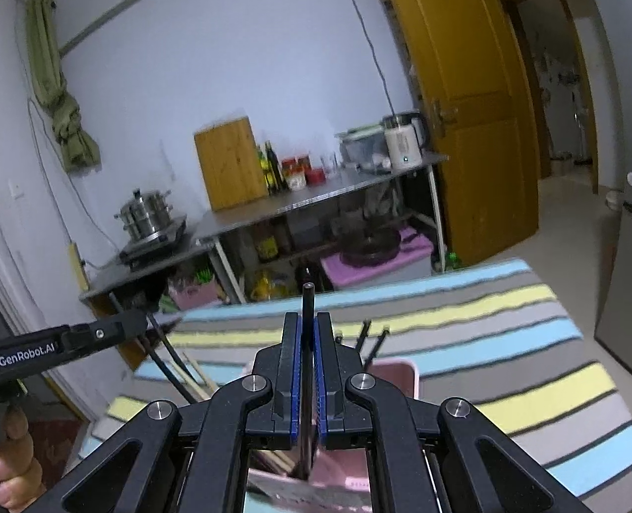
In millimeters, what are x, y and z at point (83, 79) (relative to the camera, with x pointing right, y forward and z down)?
(-1327, 1140, -1008)

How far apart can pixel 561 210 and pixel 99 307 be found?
3.178 meters

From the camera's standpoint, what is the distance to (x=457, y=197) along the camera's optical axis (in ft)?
4.828

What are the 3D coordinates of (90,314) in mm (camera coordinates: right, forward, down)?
(-1077, 1155, 290)

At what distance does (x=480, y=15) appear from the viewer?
3.662 ft

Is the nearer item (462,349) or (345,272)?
(462,349)

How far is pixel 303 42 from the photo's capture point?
135.9 centimetres

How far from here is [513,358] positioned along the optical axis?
30.8 cm

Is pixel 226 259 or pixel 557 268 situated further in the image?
pixel 557 268

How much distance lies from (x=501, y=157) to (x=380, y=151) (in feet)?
2.458

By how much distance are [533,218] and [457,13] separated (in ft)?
4.568

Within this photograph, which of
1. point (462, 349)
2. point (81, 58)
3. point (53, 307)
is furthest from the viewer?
point (81, 58)

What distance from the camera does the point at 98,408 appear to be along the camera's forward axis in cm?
102.0

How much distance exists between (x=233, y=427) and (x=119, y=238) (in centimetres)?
183.5

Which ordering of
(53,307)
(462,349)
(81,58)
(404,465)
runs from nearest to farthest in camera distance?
1. (404,465)
2. (462,349)
3. (53,307)
4. (81,58)

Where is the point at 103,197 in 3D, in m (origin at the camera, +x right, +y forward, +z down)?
(-1.211, 1.412, -0.326)

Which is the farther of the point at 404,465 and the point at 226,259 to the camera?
the point at 226,259

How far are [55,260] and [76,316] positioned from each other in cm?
27.2

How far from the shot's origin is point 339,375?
0.083 m

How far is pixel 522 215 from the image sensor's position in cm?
165.1

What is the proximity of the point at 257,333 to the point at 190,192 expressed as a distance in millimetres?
1248

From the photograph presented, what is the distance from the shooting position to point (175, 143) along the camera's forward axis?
1431 millimetres

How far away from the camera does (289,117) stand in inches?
58.98
